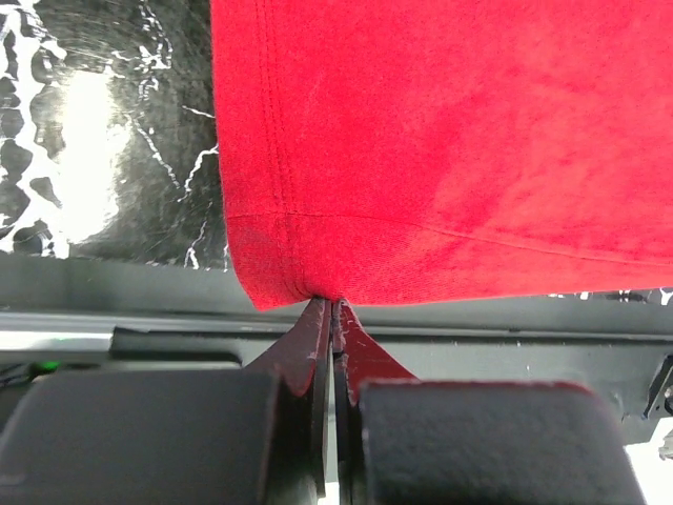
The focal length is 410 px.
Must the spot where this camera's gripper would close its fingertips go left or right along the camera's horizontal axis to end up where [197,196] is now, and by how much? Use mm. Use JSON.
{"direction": "left", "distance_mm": 71}

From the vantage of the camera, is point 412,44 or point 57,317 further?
point 57,317

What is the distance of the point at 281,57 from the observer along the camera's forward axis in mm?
181

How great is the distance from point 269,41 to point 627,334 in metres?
0.392

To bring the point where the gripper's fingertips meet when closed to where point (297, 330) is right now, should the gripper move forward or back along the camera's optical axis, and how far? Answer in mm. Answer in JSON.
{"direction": "back", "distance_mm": 42}

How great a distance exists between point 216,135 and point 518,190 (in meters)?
0.166

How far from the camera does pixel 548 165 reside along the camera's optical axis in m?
0.235

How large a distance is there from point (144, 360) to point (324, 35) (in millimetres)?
192

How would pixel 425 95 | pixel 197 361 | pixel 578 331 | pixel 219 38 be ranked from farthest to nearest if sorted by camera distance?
pixel 578 331 > pixel 197 361 > pixel 425 95 > pixel 219 38

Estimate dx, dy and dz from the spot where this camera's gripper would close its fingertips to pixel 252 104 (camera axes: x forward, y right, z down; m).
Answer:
(0.036, -0.037, -0.088)

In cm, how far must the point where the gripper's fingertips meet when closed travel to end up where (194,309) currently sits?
12.3

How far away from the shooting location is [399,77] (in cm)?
19.6

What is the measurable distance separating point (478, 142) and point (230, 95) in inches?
5.09

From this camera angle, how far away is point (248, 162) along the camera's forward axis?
0.631 ft

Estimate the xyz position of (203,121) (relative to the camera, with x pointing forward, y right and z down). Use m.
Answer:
(0.200, -0.066, -0.066)

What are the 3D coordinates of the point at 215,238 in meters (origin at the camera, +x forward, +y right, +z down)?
(0.221, -0.066, -0.010)

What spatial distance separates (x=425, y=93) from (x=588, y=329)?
269mm

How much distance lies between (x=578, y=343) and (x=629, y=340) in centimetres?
6.4

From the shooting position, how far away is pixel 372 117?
0.197 metres

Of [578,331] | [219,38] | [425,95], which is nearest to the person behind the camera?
[219,38]

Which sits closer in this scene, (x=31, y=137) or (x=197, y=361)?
(x=31, y=137)

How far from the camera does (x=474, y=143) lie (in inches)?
8.60

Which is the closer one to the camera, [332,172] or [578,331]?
[332,172]

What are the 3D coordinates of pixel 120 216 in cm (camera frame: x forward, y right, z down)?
(20.2, -10.8, -2.0)

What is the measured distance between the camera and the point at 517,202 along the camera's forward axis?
230 mm

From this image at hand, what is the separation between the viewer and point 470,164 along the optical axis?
0.219m

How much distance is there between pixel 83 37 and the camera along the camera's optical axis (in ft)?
0.571
